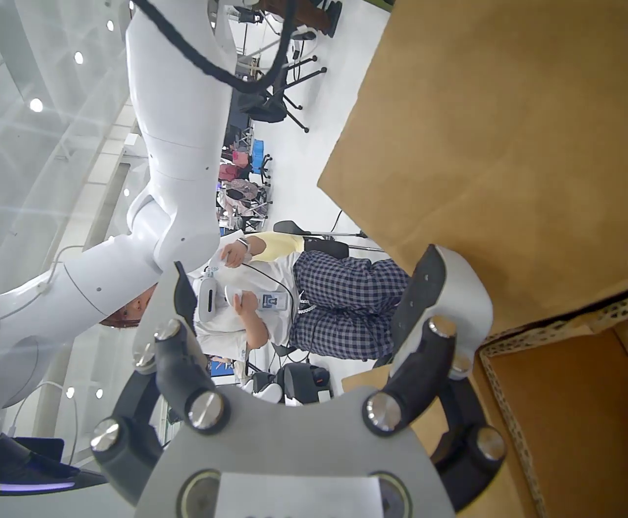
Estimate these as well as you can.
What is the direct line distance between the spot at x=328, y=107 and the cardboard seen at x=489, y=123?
approximately 233.0 centimeters
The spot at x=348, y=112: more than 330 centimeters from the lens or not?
no
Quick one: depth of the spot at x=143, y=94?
approximately 18.5 centimeters
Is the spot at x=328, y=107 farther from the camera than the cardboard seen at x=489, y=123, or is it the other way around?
the spot at x=328, y=107
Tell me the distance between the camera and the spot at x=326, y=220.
approximately 200.5 centimeters
